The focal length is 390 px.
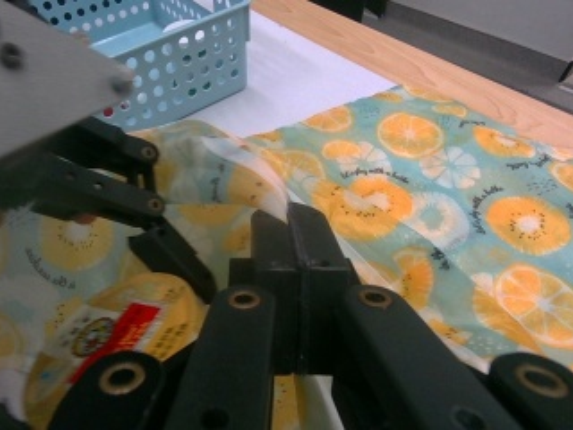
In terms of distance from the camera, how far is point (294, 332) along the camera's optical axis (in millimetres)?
82

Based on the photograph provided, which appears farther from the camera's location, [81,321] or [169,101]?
[169,101]

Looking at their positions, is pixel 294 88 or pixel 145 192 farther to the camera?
pixel 294 88

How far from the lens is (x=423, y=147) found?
314 mm

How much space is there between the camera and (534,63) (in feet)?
4.770

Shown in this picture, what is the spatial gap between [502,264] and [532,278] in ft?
0.057

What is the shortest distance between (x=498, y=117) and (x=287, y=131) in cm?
19.9

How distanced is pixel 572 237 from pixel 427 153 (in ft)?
0.350

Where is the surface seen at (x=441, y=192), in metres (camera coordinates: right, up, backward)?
(0.109, 0.016, -0.288)

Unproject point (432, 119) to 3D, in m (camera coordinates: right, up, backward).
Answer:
(0.119, 0.079, -0.332)

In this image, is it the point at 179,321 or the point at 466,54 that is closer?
the point at 179,321

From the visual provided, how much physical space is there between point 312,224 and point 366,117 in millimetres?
251

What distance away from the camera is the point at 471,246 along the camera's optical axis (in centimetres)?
26.1

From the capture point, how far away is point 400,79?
414 millimetres

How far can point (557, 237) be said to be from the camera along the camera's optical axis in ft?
0.868

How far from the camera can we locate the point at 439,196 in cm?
28.6

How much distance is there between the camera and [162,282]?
0.159m

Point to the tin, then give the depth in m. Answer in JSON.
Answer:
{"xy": [122, 332], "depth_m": 0.132}
